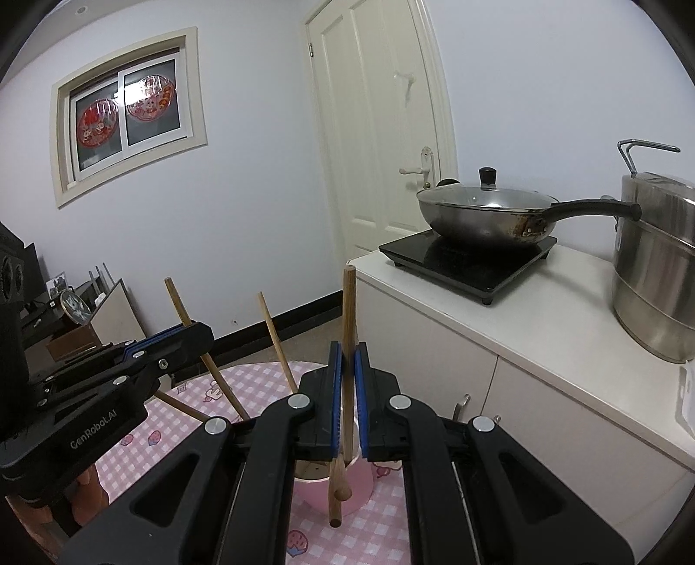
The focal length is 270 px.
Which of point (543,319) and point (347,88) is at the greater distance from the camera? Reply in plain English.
That's point (347,88).
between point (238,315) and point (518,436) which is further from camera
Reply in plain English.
Point (238,315), I'd say.
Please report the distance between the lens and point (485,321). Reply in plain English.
34.7cm, roughly.
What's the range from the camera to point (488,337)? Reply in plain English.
About 31.7cm from the camera.
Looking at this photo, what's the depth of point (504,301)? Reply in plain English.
Maybe 38.0cm.
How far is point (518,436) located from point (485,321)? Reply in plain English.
Estimated: 19.0cm.
